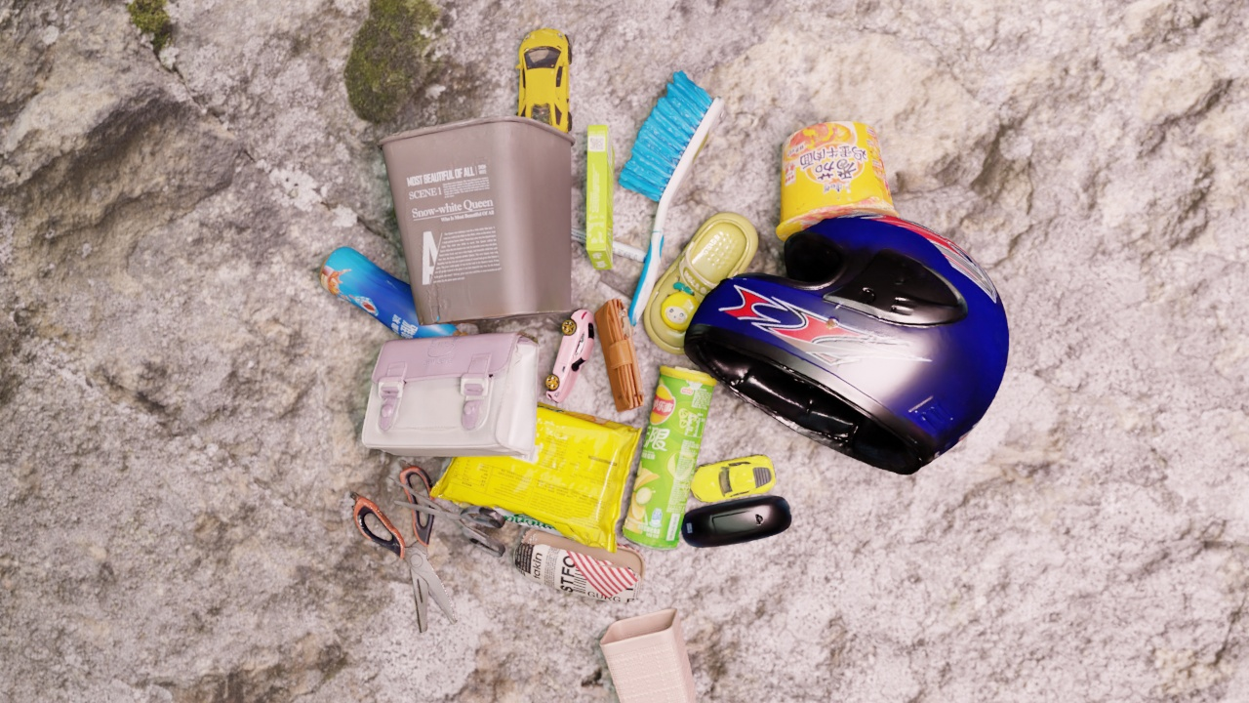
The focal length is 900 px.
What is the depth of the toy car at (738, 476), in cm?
108.9
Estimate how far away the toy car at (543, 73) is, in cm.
114.2
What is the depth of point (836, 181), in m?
0.980
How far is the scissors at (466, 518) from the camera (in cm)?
111.8
